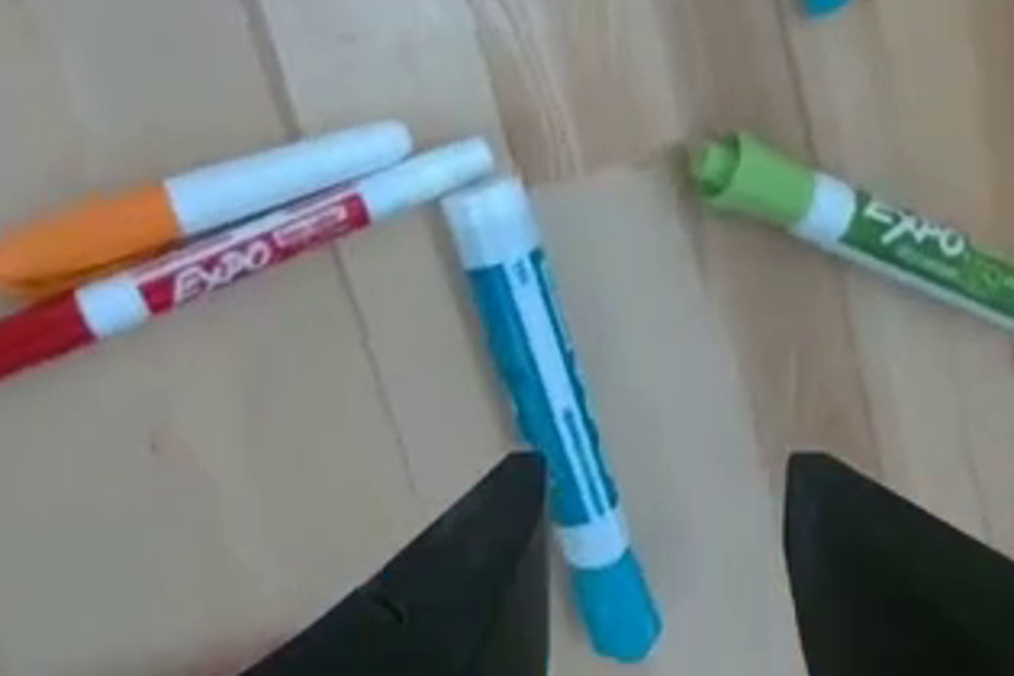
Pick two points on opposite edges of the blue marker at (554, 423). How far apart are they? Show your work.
True span ≈ 12.0 cm
Endpoints: (479, 186), (630, 662)
Span in the image = √((630 − 479)² + (662 − 186)²) = 499 px
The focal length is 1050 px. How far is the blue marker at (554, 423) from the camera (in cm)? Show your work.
Depth = focal length × true span / span in the image = 1050 × 12.0 / 499 = 25.3 cm
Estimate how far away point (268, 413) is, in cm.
22.9
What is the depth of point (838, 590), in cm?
8.8
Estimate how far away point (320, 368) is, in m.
0.232
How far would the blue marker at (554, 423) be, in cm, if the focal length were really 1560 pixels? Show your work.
Depth = focal length × true span / span in the image = 1560 × 12.0 / 499 = 37.5 cm
